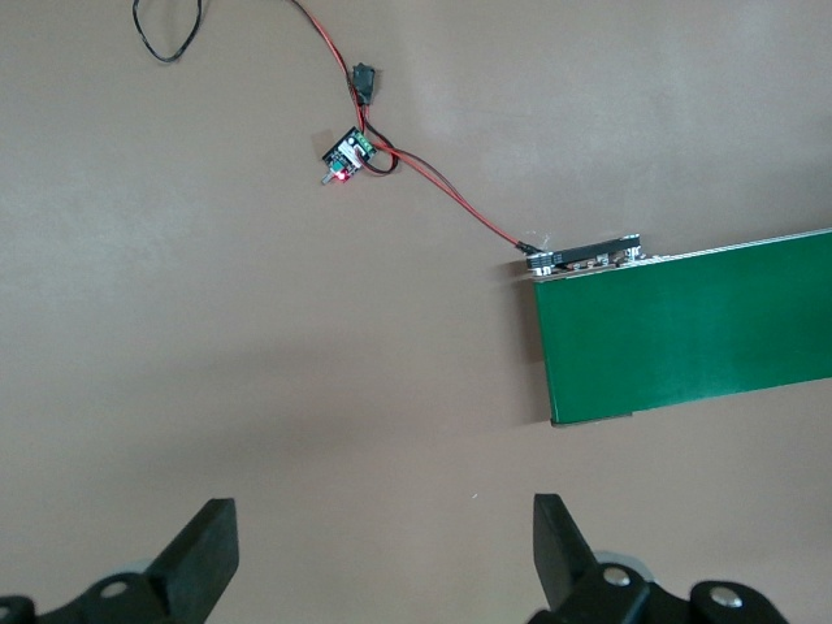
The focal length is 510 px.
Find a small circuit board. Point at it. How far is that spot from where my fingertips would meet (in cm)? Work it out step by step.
Where the fingertips would meet: at (388, 508), depth ≈ 16.4 cm
Small circuit board: at (354, 148), depth ≈ 53.0 cm
Forward = object depth - fingertip depth = 53.0 - 16.4 = 36.6 cm
Right of the fingertips ≈ -5.9 cm
Down from the fingertips ≈ -24.0 cm
Total distance = √(forward² + right² + down²) = √(36.6² + (-5.9)² + (-24.0)²) = 44.2 cm
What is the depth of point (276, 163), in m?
0.542
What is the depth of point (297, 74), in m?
0.526
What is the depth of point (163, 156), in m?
0.540
